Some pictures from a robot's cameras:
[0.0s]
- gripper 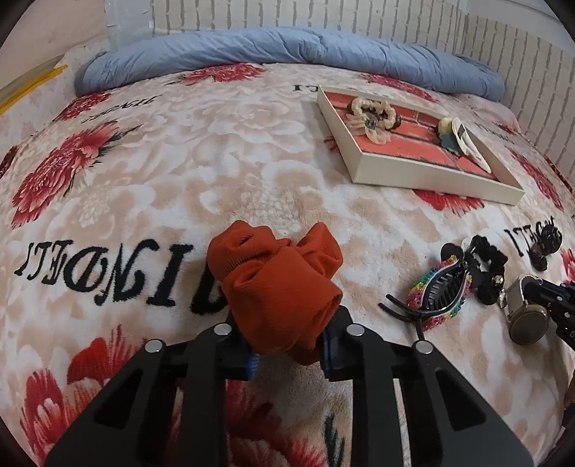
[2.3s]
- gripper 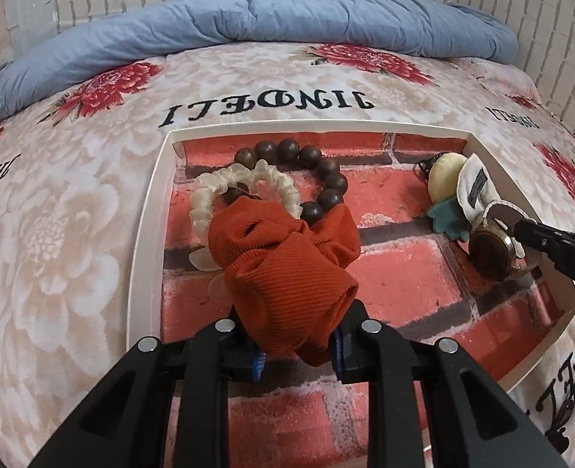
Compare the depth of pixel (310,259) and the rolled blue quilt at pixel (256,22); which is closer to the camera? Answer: Pixel (310,259)
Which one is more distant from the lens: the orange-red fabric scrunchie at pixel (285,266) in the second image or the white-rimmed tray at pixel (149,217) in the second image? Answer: The white-rimmed tray
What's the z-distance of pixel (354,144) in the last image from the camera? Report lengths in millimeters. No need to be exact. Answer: 228 mm
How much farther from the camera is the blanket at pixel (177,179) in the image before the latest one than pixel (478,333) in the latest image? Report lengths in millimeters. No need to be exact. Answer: 68 mm
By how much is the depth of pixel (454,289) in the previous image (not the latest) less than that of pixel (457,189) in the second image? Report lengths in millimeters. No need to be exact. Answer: 41 mm
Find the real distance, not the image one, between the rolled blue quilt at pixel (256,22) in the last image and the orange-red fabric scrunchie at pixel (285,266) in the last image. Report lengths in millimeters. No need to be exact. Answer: 617 mm
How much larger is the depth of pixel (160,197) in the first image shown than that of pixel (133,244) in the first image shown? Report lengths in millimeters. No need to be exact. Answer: 36 mm
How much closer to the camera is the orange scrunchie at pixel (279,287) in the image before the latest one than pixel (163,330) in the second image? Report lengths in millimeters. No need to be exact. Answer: 49 mm
